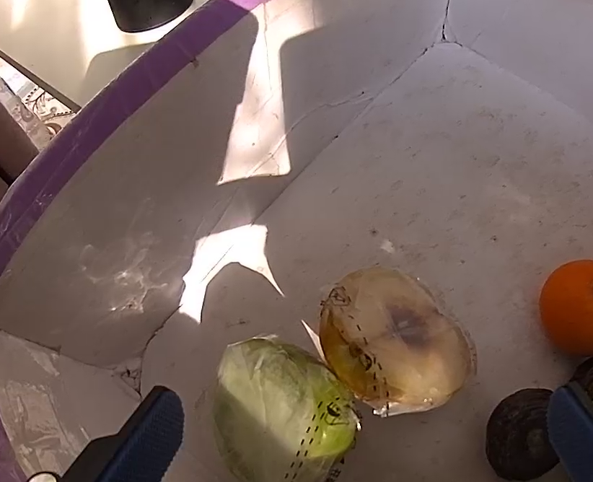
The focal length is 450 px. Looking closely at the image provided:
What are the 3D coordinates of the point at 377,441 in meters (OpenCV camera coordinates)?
(0.033, 0.086, 0.176)

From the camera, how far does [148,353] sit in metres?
0.206

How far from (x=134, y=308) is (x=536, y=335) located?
18.6cm

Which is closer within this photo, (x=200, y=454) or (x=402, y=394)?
(x=402, y=394)

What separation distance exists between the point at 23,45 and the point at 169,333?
1.046 ft

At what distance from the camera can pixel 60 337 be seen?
0.492ft

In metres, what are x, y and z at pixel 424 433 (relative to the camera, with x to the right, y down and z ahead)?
(0.054, 0.084, 0.175)

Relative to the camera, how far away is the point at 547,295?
0.563 ft

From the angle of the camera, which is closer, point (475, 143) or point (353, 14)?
point (353, 14)

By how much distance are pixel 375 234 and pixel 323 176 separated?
0.044 meters

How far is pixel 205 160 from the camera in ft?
0.590

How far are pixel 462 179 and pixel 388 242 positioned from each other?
57 millimetres

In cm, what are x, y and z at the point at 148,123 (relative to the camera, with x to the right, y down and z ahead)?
(-5.1, -4.0, 14.3)

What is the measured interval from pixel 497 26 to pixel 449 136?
88 mm

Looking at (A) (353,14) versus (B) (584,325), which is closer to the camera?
(B) (584,325)

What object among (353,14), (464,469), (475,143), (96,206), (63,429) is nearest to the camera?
(63,429)

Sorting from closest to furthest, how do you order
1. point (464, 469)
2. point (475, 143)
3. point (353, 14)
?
point (464, 469) → point (353, 14) → point (475, 143)

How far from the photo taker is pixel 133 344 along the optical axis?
0.197m

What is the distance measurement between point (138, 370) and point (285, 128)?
13.7 cm

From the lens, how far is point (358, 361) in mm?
143

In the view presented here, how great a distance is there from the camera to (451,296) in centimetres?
20.1

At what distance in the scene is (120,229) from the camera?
0.515ft

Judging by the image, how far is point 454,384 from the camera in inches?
5.93
